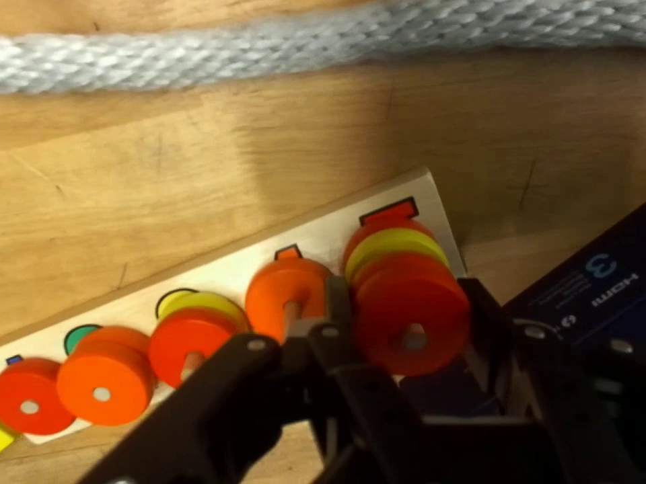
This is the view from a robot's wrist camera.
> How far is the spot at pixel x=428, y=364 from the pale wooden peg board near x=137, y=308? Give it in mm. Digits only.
125
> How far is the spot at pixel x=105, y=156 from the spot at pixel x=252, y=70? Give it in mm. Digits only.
69
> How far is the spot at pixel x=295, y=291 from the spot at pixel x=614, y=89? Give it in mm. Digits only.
139
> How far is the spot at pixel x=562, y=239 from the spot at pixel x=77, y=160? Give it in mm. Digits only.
199
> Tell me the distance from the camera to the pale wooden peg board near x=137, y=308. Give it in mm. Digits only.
209
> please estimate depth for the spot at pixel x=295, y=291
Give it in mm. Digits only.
193
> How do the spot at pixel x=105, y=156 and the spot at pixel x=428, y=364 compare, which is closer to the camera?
spot at pixel x=428, y=364
